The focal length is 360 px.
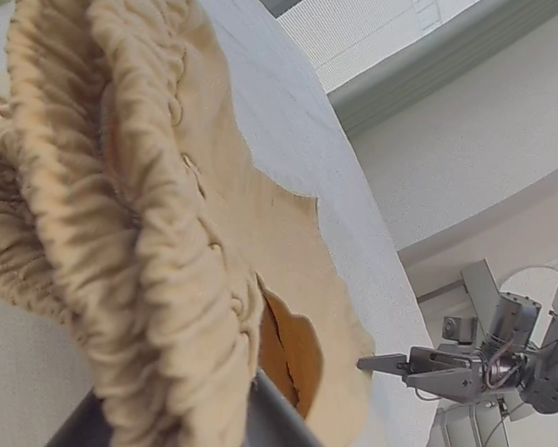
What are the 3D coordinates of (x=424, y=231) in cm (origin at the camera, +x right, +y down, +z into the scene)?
(82.0, 6.3, 206.4)

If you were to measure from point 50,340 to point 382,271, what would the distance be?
2.531ft

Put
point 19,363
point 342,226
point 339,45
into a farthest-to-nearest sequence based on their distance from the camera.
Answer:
point 339,45
point 342,226
point 19,363

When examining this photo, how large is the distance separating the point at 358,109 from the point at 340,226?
1.527 metres

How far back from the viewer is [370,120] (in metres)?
2.135

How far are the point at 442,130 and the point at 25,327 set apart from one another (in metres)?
2.273

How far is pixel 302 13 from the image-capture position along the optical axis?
1442 millimetres

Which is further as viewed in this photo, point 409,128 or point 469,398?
point 409,128

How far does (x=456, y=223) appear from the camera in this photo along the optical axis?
201.2cm

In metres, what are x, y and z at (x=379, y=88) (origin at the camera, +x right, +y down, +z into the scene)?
(0.560, -0.694, 1.867)

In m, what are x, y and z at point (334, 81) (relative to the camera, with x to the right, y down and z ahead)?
(0.330, -0.765, 1.933)

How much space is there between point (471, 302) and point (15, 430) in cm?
267.9

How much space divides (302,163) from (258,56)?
0.829 feet

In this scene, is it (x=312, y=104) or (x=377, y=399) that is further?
(x=312, y=104)

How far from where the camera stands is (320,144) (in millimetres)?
818

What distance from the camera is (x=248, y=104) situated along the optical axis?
0.473m

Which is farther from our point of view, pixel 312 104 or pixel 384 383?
pixel 312 104

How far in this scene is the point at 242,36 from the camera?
0.629m

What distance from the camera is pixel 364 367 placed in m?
0.443

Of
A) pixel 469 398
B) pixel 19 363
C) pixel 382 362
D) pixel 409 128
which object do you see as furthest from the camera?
pixel 409 128

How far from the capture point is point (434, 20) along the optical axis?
1.745 metres

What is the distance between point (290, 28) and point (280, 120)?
1140mm

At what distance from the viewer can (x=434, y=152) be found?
2.065 m
